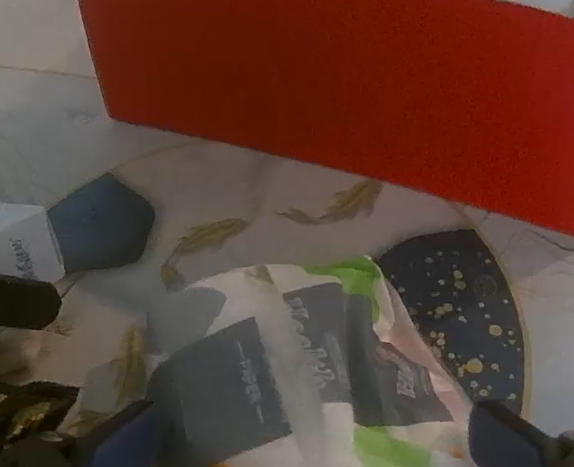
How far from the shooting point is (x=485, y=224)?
0.254 m

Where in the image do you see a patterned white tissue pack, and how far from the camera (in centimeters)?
(302,403), 12.5 centimeters

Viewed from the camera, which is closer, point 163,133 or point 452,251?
point 452,251

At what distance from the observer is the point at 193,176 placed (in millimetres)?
289

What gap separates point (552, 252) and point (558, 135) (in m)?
0.058

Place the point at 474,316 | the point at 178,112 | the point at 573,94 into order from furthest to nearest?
1. the point at 178,112
2. the point at 474,316
3. the point at 573,94

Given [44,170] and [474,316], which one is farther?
[44,170]

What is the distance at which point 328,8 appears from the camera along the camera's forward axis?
8.51 inches

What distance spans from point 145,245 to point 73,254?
0.119 ft

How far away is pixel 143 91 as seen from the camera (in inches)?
11.90

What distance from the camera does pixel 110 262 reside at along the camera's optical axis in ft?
0.822

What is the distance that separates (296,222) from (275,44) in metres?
0.083

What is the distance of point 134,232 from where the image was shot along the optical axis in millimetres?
263

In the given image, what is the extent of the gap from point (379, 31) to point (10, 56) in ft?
1.154

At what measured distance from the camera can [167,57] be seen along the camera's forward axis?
27.4 cm

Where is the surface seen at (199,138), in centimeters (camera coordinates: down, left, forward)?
(-5.4, 5.0, 31.2)

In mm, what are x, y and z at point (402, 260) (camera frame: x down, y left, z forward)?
(12, -50, 241)

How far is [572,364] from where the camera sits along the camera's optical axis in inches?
7.80
